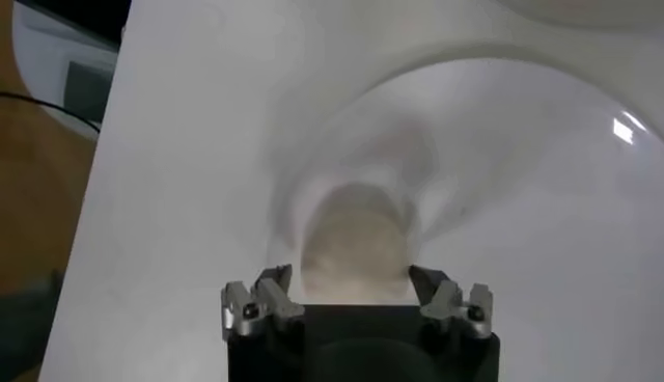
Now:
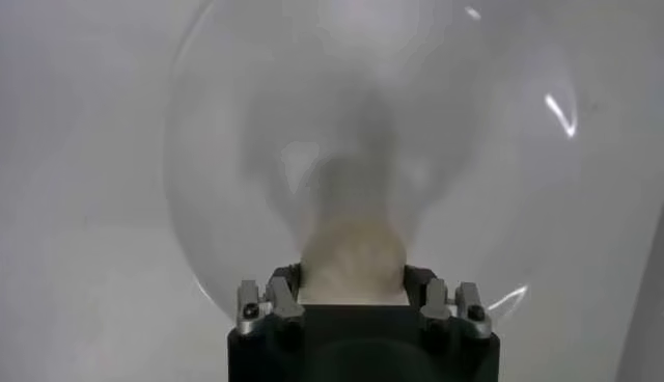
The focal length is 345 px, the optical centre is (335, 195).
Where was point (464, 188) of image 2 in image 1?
[545, 307]
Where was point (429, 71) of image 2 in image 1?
[506, 191]
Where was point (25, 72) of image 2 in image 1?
[161, 197]
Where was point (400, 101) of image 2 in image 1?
[477, 220]
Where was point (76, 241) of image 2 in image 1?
[184, 336]
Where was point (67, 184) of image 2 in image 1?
[182, 287]
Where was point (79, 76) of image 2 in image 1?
[198, 199]
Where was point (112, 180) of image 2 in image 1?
[216, 285]
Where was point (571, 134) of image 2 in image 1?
out of view
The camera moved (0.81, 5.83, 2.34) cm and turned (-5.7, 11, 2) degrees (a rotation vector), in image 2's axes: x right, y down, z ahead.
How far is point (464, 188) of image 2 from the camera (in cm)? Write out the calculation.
In image 1: (545, 307)
Lens distortion: small
Corrected for the turn = (545, 307) rotated by (5.7, -11, -2) degrees = (462, 257)
Shift in y = 257 − 188 = 69 px
Pixels from centre = 257 − 195 = 62 px
Depth = (focal length × move down − pixels from centre × move ahead) / shift = (345 × 5.83 − 62 × 2.34) / 69 = (2011.35 − 145.08) / 69 = 1866.27 / 69 = 27.0 cm
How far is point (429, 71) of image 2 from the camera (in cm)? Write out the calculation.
In image 1: (506, 191)
Lens distortion: small
Corrected for the turn = (506, 191) rotated by (5.7, -11, -2) degrees = (430, 153)
Shift in y = 153 − 71 = 82 px
Pixels from centre = 153 − 195 = -42 px
Depth = (focal length × move down − pixels from centre × move ahead) / shift = (345 × 5.83 − (-42) × 2.34) / 82 = (2011.35 − (-98.28)) / 82 = 2109.63 / 82 = 25.7 cm
